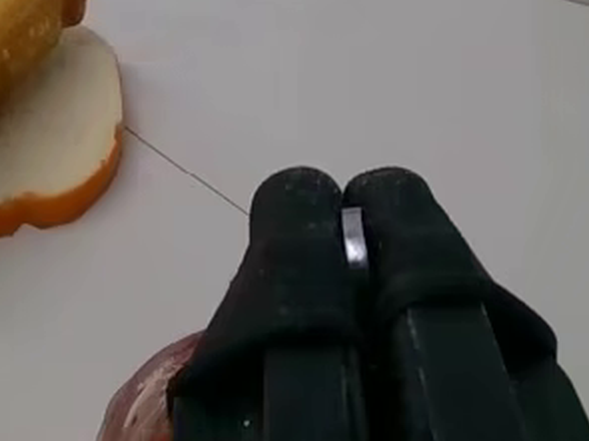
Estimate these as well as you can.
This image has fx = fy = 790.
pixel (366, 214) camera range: 89 millimeters
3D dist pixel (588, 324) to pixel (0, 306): 173 millimeters
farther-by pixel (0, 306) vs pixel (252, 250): 133 millimeters
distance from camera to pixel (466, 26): 356 millimeters
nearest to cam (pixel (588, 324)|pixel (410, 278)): Pixel (410, 278)
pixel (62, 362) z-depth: 207 millimeters
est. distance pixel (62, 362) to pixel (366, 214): 142 millimeters
